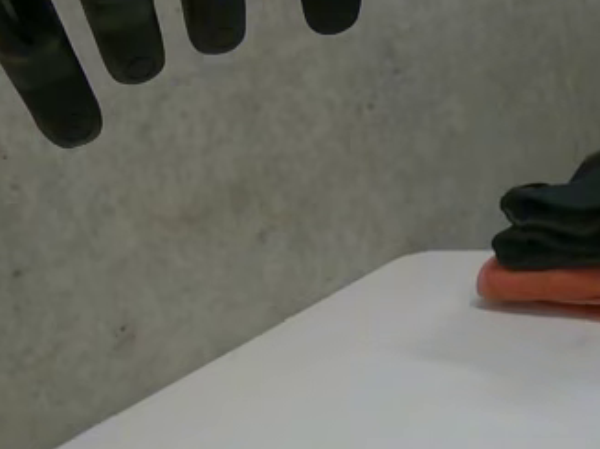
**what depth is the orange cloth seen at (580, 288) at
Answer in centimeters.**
60.7 cm.

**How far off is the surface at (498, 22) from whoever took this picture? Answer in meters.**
1.174 m.

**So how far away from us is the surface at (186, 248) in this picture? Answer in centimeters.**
79.3 cm.

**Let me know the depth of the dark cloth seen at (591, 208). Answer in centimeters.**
58.9 cm.

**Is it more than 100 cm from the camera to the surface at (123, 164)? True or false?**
False.

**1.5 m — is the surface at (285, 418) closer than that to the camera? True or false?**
True.

